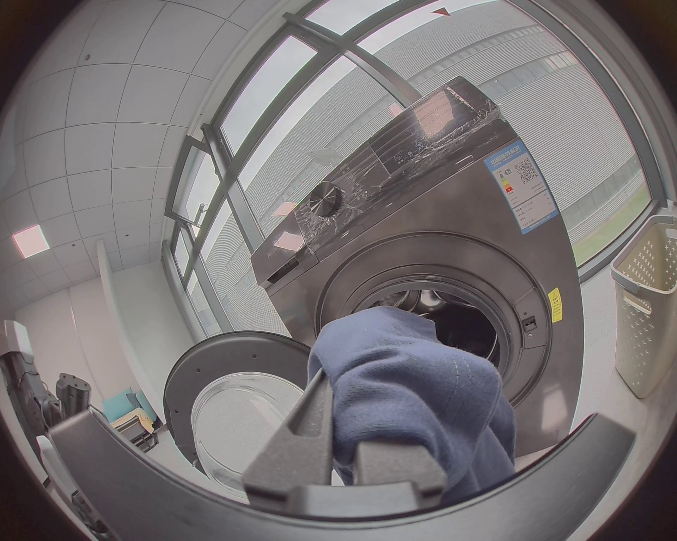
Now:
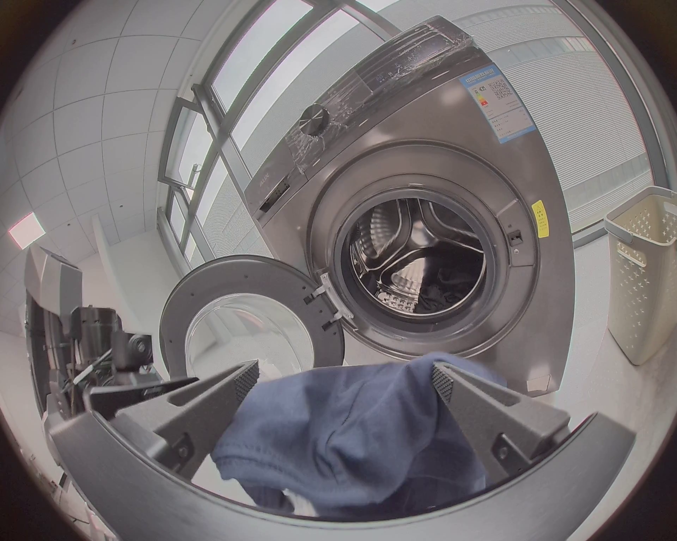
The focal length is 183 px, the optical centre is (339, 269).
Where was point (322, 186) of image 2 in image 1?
[334, 268]
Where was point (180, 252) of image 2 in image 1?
[182, 286]
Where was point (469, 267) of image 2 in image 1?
[480, 334]
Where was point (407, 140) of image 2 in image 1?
[426, 230]
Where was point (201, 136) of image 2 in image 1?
[209, 177]
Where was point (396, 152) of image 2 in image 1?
[413, 242]
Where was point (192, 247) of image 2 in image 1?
[194, 282]
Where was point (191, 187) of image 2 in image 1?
[197, 225]
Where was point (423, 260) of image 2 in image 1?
[433, 323]
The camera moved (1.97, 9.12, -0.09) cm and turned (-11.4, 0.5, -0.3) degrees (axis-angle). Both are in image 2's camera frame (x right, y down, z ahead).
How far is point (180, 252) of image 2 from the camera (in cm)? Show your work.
In image 1: (182, 286)
Lens distortion: too large to triangulate
Depth by eye ≈ 281.0 cm
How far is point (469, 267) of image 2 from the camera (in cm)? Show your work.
In image 1: (480, 334)
Lens distortion: too large to triangulate
Depth by eye ≈ 40.7 cm
